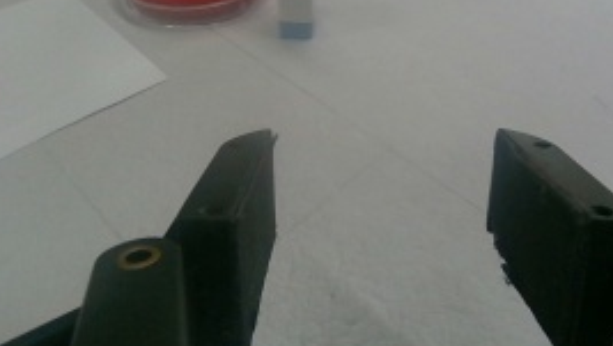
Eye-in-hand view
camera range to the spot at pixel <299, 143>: 19.1 centimetres
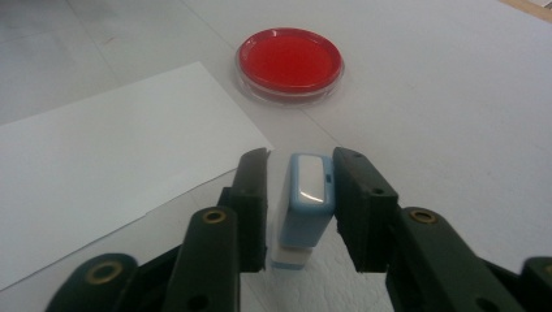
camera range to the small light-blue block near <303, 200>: 8.1 centimetres
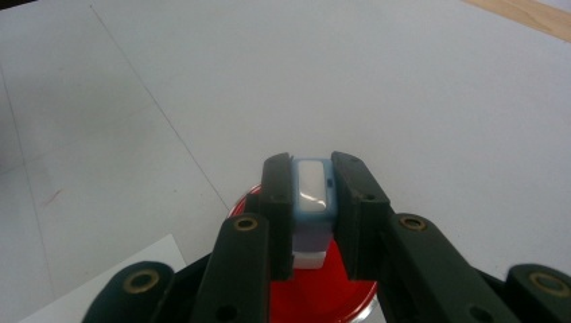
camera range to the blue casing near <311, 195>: 8.8 centimetres
